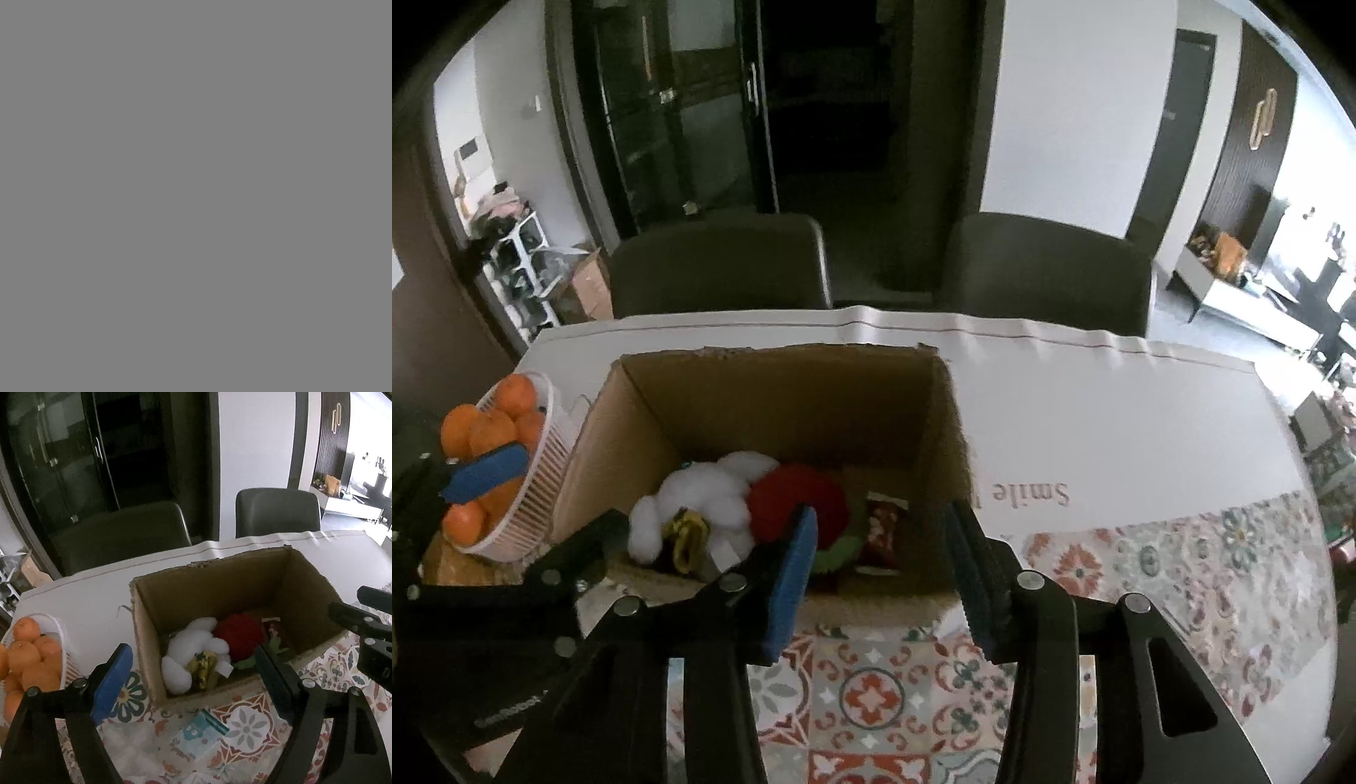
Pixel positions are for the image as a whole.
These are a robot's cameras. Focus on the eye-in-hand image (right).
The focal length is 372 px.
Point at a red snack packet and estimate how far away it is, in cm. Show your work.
Location: (883, 528)
Edge pixels: (876, 576), (889, 496)
Size in pixels = √((889 - 876)² + (576 - 496)²) = 81 px
Actual size ≈ 6.4 cm
Distance = focal length · actual size / size in pixels = 372 · 6.4 / 81 = 29.4 cm
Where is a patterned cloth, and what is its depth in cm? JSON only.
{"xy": [875, 695], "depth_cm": 22.6}
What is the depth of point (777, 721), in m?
0.207
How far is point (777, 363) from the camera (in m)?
0.228
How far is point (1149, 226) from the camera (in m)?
2.017
